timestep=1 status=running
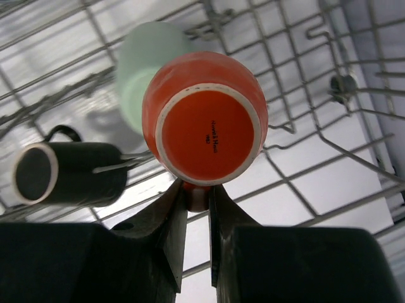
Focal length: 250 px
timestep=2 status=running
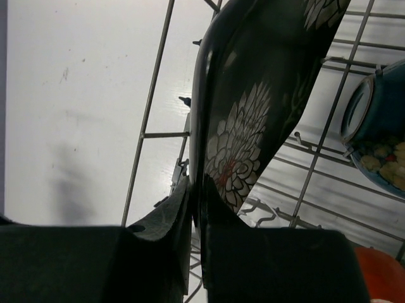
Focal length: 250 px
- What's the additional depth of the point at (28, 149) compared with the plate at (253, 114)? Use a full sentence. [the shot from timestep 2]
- Measured from the camera, the point at (28, 149) sits behind the plate at (253, 114) by 47 cm.
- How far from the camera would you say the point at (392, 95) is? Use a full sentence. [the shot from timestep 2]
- The camera's distance to the point at (392, 95) comes out to 17 cm.
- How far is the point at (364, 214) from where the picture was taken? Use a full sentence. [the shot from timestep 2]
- The distance from the camera to the point at (364, 214) is 29 cm.
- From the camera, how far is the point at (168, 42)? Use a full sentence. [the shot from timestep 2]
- The point at (168, 42) lies at roughly 40 cm from the camera.
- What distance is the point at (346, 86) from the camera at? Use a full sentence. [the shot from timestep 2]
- Measured from the camera, the point at (346, 86) is 28 cm away.
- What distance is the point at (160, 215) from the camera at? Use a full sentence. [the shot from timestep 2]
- The camera sees the point at (160, 215) at a depth of 9 cm.
